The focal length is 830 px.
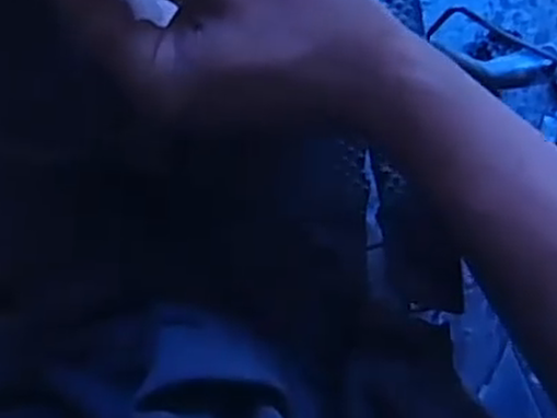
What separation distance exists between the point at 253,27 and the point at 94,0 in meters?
0.06

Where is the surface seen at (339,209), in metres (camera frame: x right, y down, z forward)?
(0.027, 0.000, 0.358)

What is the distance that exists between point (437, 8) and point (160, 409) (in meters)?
0.48

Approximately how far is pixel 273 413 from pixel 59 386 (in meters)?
0.09

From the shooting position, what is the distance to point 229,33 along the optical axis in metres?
0.27

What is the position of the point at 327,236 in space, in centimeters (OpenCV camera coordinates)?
(2.1, 1.2, 35.2)

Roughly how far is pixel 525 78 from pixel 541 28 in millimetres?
95

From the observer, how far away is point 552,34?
65.3 cm

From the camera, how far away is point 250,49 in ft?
0.90

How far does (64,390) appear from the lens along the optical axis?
0.34 metres

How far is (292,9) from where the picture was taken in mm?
272

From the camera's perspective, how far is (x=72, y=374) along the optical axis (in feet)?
1.10

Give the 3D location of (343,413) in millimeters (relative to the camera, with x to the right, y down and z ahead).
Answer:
(26, 81, 335)

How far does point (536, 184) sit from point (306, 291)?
10.5cm

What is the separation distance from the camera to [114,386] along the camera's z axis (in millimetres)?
324

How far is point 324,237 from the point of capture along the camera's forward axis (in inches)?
13.85

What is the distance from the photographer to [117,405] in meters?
0.32
